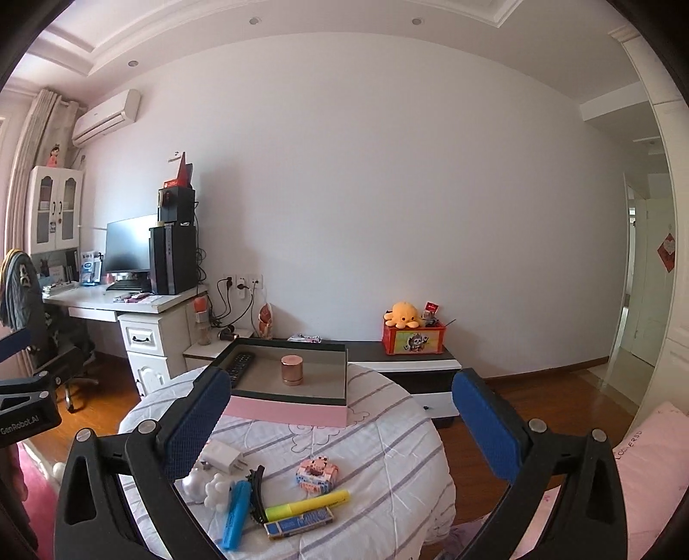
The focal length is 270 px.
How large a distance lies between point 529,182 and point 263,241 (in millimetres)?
1886

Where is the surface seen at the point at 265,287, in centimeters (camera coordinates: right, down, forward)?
(-43.9, -4.7, 155.2)

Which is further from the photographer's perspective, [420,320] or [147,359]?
[420,320]

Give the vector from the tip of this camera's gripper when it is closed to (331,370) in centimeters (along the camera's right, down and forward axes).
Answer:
(-1.9, 13.9, 47.6)

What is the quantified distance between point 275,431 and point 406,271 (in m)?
1.311

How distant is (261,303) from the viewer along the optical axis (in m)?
1.568

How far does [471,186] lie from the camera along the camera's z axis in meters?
1.443

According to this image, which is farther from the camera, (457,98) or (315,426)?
(457,98)

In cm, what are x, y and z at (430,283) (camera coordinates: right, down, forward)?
(55.8, -7.2, 156.2)

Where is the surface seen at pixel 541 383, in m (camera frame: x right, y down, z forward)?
(1.675, 0.732, 1.645)

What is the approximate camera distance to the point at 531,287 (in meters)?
1.573

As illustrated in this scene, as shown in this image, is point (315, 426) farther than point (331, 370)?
No

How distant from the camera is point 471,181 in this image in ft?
4.714

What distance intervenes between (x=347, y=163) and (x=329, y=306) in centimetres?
85.3

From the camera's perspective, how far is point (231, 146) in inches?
54.19

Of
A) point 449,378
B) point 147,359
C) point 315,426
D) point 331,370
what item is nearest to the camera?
point 315,426

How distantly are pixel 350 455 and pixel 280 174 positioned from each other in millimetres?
1479

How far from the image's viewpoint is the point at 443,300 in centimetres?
158.4

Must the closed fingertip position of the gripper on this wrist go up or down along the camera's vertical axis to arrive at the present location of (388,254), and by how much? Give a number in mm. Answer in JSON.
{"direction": "up", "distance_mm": 276}

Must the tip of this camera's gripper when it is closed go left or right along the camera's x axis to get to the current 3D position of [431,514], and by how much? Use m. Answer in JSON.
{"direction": "right", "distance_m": 0.116}

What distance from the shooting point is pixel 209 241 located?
1489 millimetres

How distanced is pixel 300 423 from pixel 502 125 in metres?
2.107

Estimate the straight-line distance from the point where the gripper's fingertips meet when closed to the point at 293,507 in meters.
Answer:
0.233

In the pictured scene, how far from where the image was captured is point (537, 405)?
1387mm

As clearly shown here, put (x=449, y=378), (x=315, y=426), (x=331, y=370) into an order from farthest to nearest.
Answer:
(x=449, y=378) → (x=331, y=370) → (x=315, y=426)

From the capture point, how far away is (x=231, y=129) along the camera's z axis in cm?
135.2

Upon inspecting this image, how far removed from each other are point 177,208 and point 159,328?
64.2 centimetres
